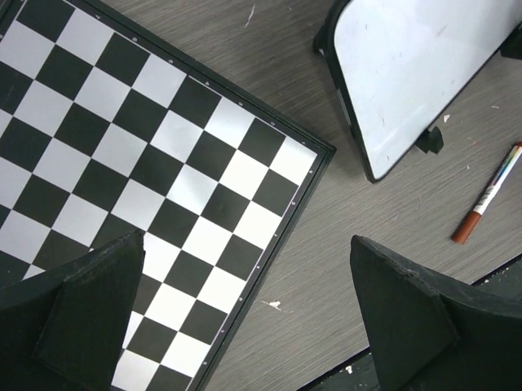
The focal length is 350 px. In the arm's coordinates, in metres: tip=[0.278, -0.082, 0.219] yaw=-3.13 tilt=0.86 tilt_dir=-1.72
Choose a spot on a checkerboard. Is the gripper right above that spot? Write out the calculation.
Checkerboard: pixel (97, 142)
Where the gripper would land: (214, 211)
Offset right in the image ≈ -0.101 m
Offset up in the image ≈ 0.061 m
Image right, in the arm's axes = (cos(yaw), sin(yaw)) = (cos(-3.13), sin(-3.13)) = (-1.000, -0.012)
Image up, in the arm's axes = (-sin(yaw), cos(yaw)) = (0.012, -1.000)
Move = offset right × image right + offset up × image up = -0.101 × (-1.000, -0.012) + 0.061 × (0.012, -1.000) = (0.102, -0.060) m
Target = tip + move = (0.278, -0.082) + (0.102, -0.060) = (0.380, -0.142) m
Length of the move = √(0.102² + (-0.060)²) = 0.118 m
Lined up (within 0.02 m)? 0.118 ≥ 0.02, so no
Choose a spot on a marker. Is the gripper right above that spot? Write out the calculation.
Marker: pixel (462, 234)
Where the gripper would land: (214, 211)
Offset right in the image ≈ 0.282 m
Offset up in the image ≈ -0.031 m
Image right, in the arm's axes = (cos(yaw), sin(yaw)) = (cos(-3.13), sin(-3.13)) = (-1.000, -0.012)
Image up, in the arm's axes = (-sin(yaw), cos(yaw)) = (0.012, -1.000)
Move = offset right × image right + offset up × image up = 0.282 × (-1.000, -0.012) + (-0.031) × (0.012, -1.000) = (-0.282, 0.028) m
Target = tip + move = (0.278, -0.082) + (-0.282, 0.028) = (-0.004, -0.054) m
Length of the move = √((-0.282)² + 0.028²) = 0.283 m
Lined up (within 0.02 m)? 0.283 ≥ 0.02, so no
